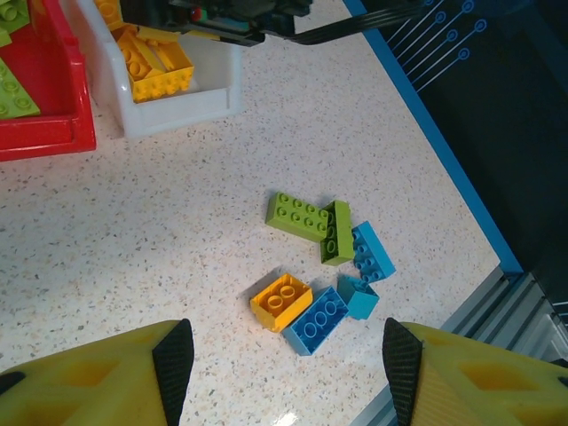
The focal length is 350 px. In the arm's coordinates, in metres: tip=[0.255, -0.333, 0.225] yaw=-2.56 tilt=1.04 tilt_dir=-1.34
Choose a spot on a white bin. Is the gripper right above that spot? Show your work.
White bin: at (177, 106)
Spot straight below the gripper: (147, 366)
Offset right in the image ≈ -0.020 m (as if seen from straight overhead; perspective puts the point's pixel right of the landing spot)
Offset up in the image ≈ 0.212 m
Image right, in the arm's axes = (cos(yaw), sin(yaw)) = (cos(-2.56), sin(-2.56)) = (-0.836, -0.549)
Image up, in the arm's axes = (-sin(yaw), cos(yaw)) = (0.549, -0.836)
Move = offset right × image right + offset up × image up = -0.020 × (-0.836, -0.549) + 0.212 × (0.549, -0.836) = (0.133, -0.166) m
New position = tip + move = (0.255, -0.333) + (0.133, -0.166) = (0.388, -0.499) m
Length of the move = √(0.133² + (-0.166)²) = 0.213 m
Lined up (within 0.02 m)? 0.213 ≥ 0.02, so no
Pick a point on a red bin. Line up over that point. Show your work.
Red bin: at (44, 142)
Spot straight below the gripper: (147, 366)
Offset right in the image ≈ -0.106 m
Offset up in the image ≈ 0.145 m
Image right, in the arm's axes = (cos(yaw), sin(yaw)) = (cos(-2.56), sin(-2.56)) = (-0.836, -0.549)
Image up, in the arm's axes = (-sin(yaw), cos(yaw)) = (0.549, -0.836)
Move = offset right × image right + offset up × image up = -0.106 × (-0.836, -0.549) + 0.145 × (0.549, -0.836) = (0.168, -0.063) m
New position = tip + move = (0.255, -0.333) + (0.168, -0.063) = (0.423, -0.396) m
Length of the move = √(0.168² + (-0.063)²) = 0.179 m
Lined up to begin with (within 0.02 m)? 0.179 ≥ 0.02, so no
